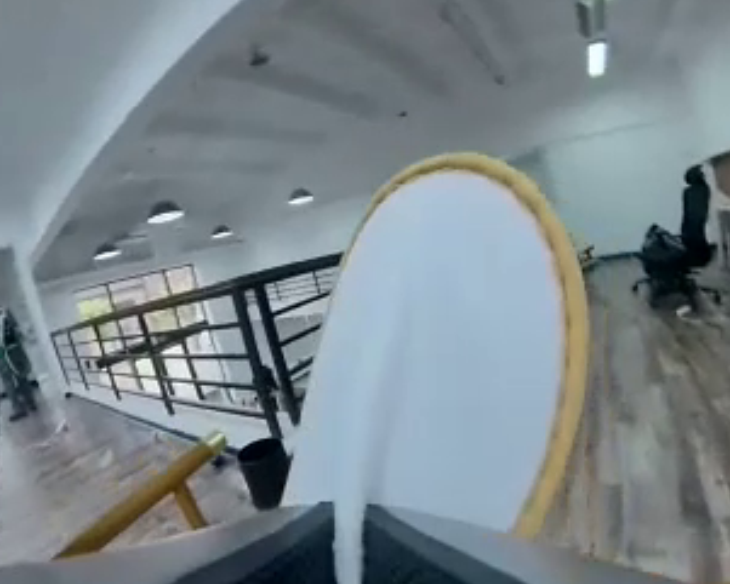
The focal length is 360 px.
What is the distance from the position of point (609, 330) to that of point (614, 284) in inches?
66.64

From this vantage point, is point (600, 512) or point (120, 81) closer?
point (600, 512)

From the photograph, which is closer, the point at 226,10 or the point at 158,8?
the point at 226,10

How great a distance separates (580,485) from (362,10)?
4.38 m

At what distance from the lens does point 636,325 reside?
2578 mm

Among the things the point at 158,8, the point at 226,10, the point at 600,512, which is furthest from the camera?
the point at 158,8

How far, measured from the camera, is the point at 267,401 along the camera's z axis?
73.22 inches

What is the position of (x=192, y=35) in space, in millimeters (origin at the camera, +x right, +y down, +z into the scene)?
(-809, -1250, 1484)

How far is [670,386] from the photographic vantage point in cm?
162.6

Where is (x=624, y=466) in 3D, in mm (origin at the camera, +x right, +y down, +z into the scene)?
(1039, 673, 1191)

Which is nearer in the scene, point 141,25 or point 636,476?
point 636,476

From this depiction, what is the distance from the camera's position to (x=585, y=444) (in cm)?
140.3

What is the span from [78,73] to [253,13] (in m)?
2.18

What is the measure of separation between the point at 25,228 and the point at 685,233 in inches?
297.39

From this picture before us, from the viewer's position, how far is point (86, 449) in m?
2.40

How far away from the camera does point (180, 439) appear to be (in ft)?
7.61

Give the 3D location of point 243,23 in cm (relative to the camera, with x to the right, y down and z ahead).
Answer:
(-53.7, -123.5, 143.7)

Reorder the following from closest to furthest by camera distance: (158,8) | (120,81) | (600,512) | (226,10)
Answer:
(600,512) < (226,10) < (158,8) < (120,81)

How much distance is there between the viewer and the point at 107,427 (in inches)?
108.95

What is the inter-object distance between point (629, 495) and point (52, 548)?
2.68 m

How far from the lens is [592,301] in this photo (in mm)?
3504

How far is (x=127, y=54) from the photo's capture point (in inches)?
73.80

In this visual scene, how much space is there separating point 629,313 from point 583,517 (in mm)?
2532
